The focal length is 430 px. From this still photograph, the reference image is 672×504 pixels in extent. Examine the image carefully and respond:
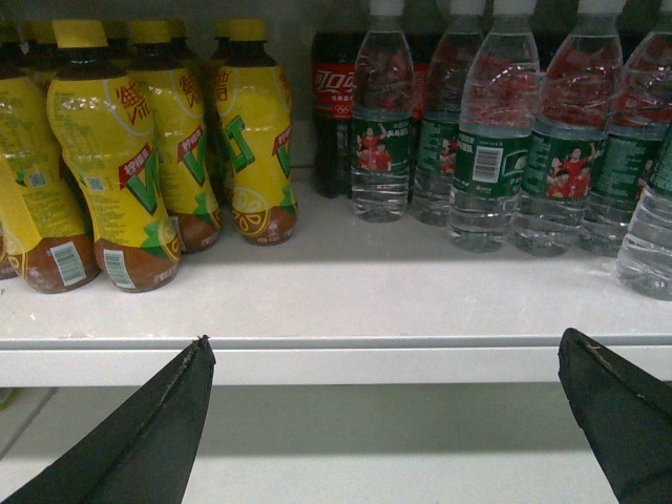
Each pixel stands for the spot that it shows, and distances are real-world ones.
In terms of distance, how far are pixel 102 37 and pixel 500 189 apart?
1.092 ft

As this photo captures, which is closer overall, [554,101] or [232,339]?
[232,339]

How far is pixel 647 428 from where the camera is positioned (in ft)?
0.248

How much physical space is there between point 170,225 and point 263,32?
183 mm

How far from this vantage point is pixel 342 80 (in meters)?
0.452

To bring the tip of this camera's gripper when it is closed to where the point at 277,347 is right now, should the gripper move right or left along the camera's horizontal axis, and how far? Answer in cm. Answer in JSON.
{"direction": "left", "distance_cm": 6.0}

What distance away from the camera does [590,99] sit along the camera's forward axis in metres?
0.337

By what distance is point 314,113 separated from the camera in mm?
495

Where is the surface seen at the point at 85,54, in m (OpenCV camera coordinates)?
(-0.175, -0.143, 0.281)

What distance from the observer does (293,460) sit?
1.655 ft

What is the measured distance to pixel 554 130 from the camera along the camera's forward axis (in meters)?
0.355

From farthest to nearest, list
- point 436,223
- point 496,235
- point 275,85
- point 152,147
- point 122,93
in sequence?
point 436,223, point 496,235, point 275,85, point 152,147, point 122,93

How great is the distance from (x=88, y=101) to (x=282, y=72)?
0.516ft

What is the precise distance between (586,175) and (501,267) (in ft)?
0.353

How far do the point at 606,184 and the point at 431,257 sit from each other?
17.2 cm

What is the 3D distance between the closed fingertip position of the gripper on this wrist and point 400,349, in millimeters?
215

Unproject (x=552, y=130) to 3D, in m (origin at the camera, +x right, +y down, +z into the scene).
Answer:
(0.177, -0.116, 0.357)

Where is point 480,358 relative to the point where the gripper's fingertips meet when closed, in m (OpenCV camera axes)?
(0.091, 0.047, 0.212)

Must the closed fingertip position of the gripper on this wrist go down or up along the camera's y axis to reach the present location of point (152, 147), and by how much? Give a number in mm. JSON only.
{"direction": "up", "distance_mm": 115}

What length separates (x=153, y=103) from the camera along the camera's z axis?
33.7cm

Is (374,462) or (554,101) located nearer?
(554,101)

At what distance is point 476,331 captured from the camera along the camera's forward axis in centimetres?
32.1

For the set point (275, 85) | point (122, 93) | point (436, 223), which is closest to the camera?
point (122, 93)

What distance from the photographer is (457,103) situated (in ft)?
1.324

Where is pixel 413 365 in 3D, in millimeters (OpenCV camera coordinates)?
(50, 75, 313)

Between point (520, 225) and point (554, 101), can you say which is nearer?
point (554, 101)

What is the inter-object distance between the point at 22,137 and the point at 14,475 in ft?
1.320
